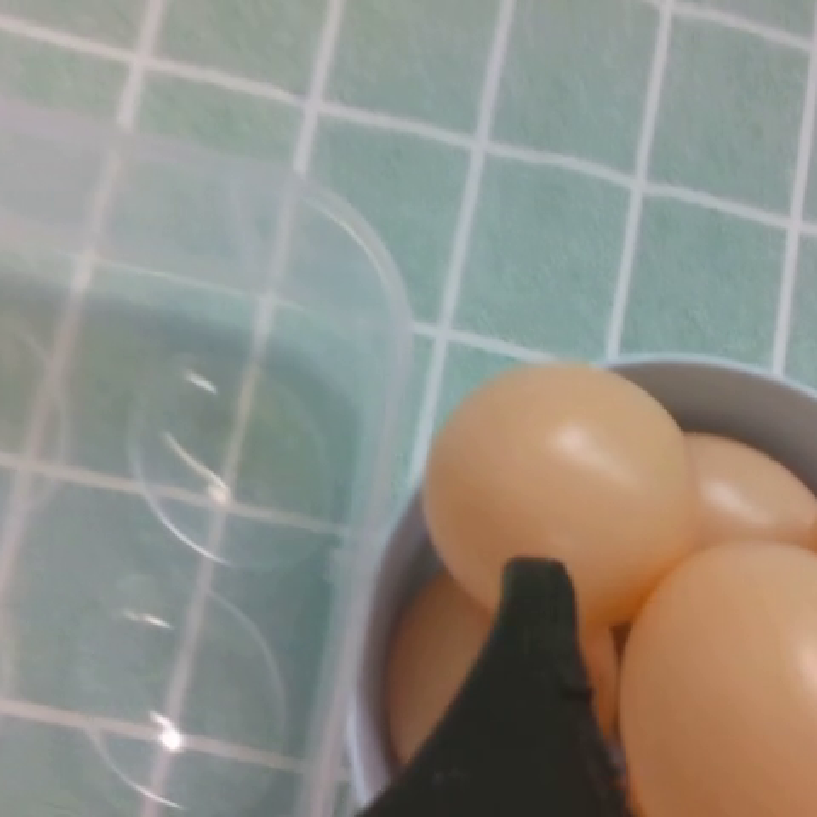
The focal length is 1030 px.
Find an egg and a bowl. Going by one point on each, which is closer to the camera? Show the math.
Egg: pixel (559, 463), depth ≈ 14.7 cm
Bowl: pixel (812, 434), depth ≈ 19.9 cm
Depths: 14.7 < 19.9
Closer: egg
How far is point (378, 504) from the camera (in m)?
0.22
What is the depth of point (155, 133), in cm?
23.8
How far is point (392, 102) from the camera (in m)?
0.25
